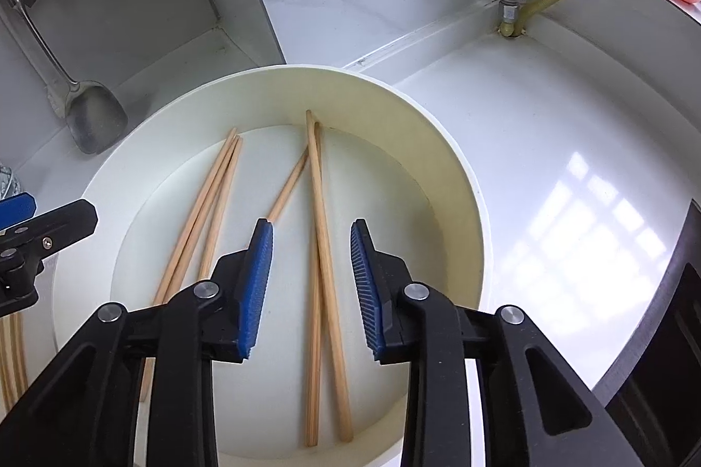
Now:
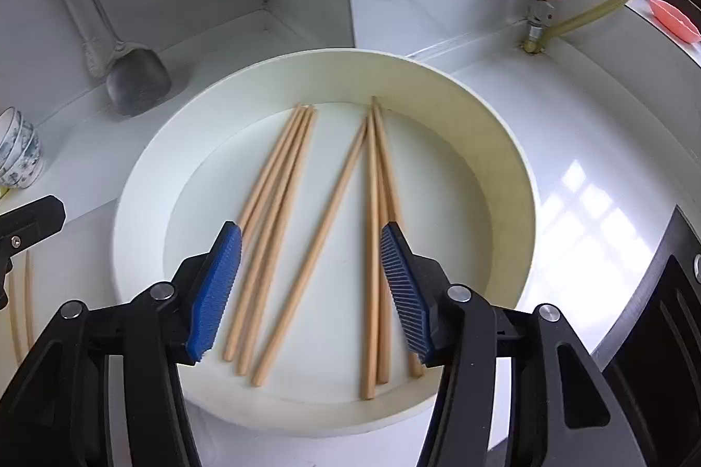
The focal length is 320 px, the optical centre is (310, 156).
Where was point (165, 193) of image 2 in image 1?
[107, 239]
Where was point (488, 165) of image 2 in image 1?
[440, 191]
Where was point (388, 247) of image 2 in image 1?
on the gripper
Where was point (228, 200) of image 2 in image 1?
[163, 244]
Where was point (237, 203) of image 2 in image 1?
[170, 247]
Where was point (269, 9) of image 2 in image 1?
[221, 27]
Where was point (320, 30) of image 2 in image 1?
[257, 47]
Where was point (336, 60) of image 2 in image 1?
[262, 81]
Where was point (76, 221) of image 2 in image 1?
[47, 264]
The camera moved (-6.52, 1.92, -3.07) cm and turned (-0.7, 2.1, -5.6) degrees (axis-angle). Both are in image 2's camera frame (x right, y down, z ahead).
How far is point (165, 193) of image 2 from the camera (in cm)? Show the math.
Match in image 1: (107, 239)
Lens distortion: too large to triangulate
Depth ~ 25.4 cm
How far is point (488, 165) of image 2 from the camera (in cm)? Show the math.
Match in image 1: (440, 191)
Lens distortion: too large to triangulate
Depth ~ 21.4 cm
